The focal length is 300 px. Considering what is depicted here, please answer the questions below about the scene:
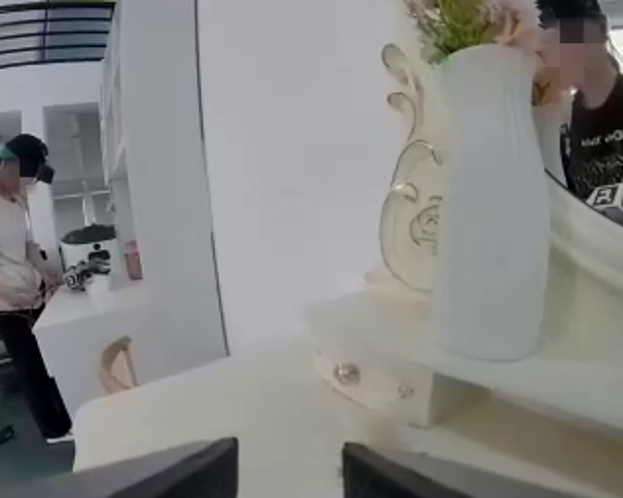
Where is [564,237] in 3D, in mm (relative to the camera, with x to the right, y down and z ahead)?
(226, -19, 226)

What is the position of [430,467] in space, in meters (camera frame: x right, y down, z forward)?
(0.036, 0.061, 0.068)

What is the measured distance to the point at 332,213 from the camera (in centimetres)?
51.8

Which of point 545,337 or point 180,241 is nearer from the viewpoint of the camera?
point 545,337

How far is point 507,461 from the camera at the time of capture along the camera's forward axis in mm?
190

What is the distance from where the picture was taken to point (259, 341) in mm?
809

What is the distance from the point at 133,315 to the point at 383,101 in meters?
0.876

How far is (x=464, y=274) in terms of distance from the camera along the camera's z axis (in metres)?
0.227

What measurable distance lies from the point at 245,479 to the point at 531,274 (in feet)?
0.932

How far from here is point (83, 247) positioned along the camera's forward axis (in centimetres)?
185.9

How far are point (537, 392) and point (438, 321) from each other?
3.92 inches

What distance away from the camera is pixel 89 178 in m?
2.727

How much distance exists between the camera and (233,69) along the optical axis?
2.439ft

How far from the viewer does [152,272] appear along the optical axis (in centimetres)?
86.5

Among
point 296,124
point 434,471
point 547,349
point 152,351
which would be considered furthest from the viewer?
point 152,351

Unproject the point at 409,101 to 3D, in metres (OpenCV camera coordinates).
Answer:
(0.118, -0.181, 0.347)

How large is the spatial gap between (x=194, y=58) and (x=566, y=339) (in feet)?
3.886

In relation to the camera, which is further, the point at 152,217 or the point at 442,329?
the point at 152,217

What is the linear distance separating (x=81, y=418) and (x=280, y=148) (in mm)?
584

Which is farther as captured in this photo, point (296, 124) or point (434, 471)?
point (296, 124)

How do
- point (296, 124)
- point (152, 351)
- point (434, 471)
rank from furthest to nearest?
1. point (152, 351)
2. point (296, 124)
3. point (434, 471)

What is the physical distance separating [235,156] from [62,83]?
3.019m

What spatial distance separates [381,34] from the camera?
15.32 inches
